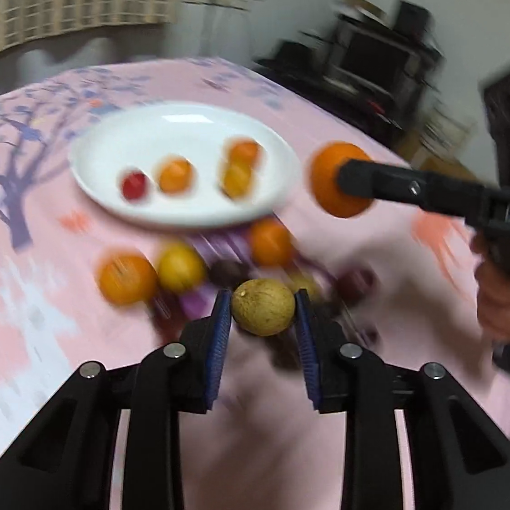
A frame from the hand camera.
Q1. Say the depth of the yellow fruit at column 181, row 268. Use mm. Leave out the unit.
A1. 183

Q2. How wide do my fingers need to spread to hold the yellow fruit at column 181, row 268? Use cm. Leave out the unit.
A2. 3.4

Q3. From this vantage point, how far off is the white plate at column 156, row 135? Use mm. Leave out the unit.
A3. 341

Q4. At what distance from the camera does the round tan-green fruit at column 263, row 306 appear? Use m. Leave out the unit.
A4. 0.111

